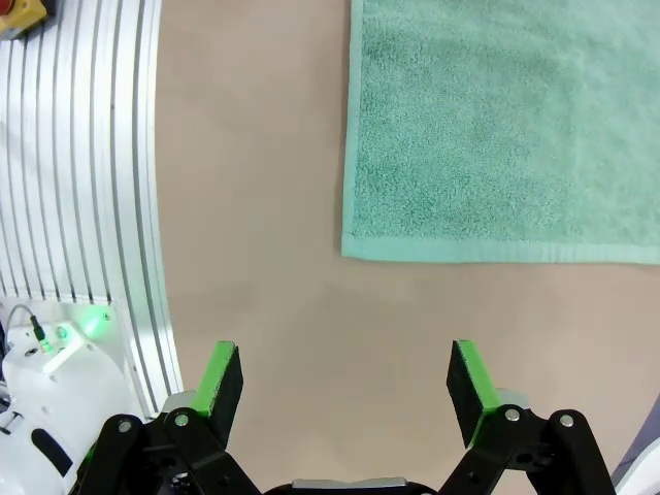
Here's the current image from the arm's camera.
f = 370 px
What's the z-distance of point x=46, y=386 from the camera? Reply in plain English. The depth of point x=46, y=386 is 0.320 m.
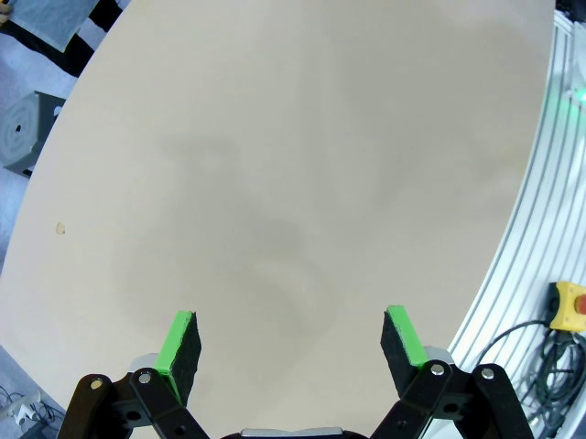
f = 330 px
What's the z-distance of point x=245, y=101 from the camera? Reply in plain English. The depth of point x=245, y=101 is 0.356 m.
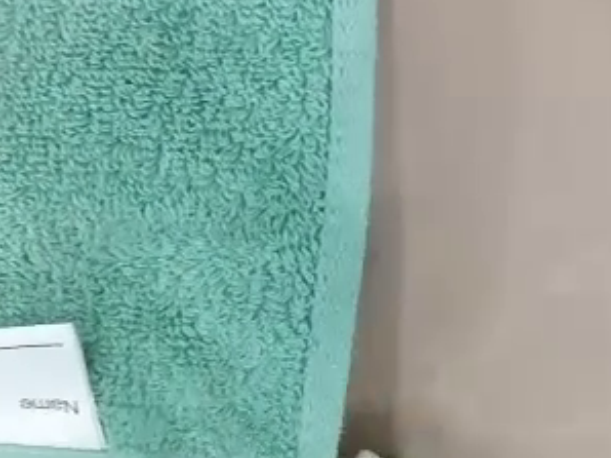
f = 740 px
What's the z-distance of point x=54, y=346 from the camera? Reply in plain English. The depth of point x=54, y=346 is 0.141 m.
